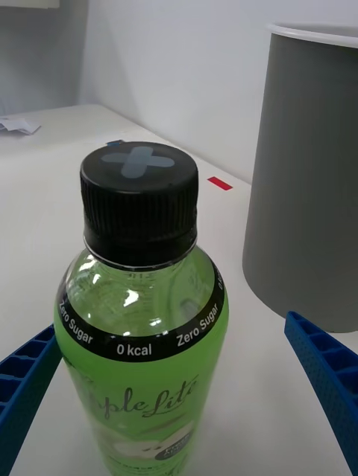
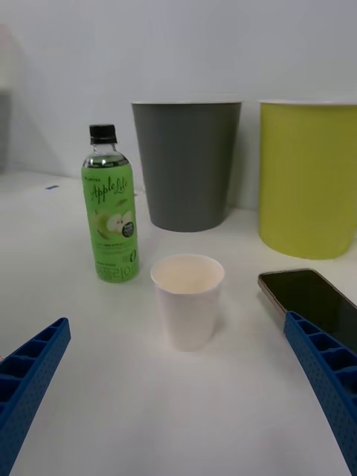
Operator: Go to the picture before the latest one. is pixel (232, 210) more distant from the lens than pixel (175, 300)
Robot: yes
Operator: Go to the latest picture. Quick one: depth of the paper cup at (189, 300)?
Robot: 25.9cm
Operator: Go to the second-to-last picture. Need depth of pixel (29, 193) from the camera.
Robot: 43.6cm
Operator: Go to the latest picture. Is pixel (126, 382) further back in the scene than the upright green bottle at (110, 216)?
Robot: no
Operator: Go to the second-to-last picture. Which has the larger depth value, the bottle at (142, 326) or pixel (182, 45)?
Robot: pixel (182, 45)
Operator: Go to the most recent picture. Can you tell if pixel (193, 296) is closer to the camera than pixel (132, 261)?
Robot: yes
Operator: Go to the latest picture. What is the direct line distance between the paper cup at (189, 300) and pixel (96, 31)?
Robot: 71.9cm
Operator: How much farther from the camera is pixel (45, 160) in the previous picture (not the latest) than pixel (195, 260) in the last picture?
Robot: 20.6cm
